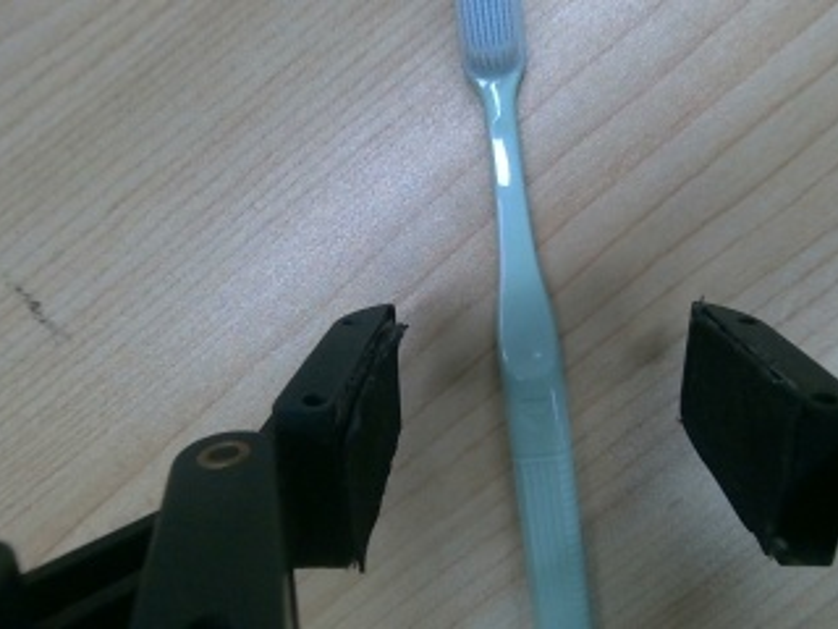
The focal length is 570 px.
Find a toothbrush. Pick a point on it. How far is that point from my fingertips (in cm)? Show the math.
Where the fingertips would meet: pixel (533, 352), depth ≈ 11.4 cm
Toothbrush: pixel (543, 533), depth ≈ 12.3 cm
Forward = object depth − fingertip depth = 12.3 − 11.4 = 0.9 cm
Right of the fingertips ≈ 0.3 cm
Down from the fingertips ≈ 4.0 cm
Straight-line distance = √(forward² + right² + down²) = √(0.9² + 0.3² + 4.0²) = 4.1 cm
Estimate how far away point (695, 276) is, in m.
0.118
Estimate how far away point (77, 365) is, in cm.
12.7
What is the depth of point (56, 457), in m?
0.130
